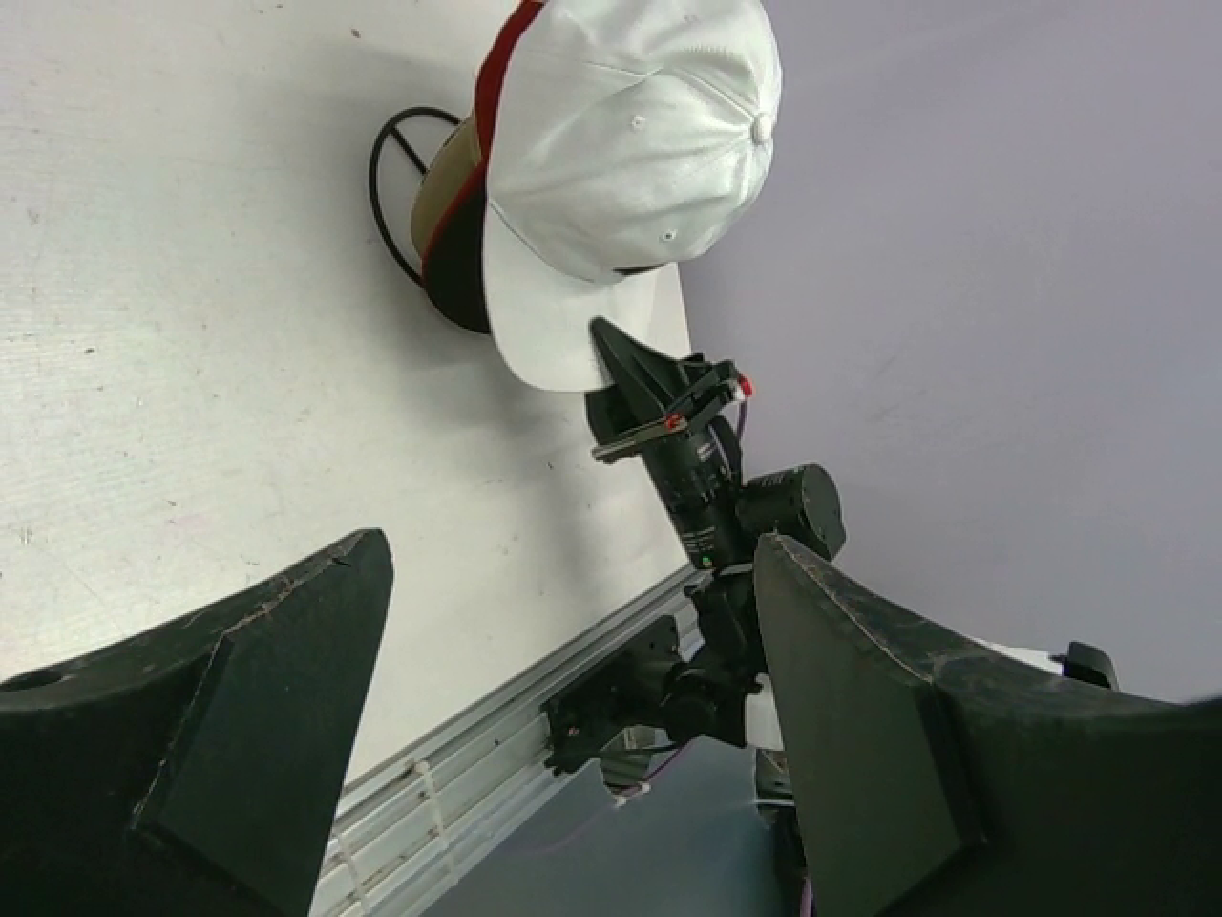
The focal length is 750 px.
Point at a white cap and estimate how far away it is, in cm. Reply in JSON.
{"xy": [631, 153], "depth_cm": 38.3}
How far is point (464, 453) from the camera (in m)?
0.565
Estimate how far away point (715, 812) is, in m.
0.843
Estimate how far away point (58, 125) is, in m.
0.362
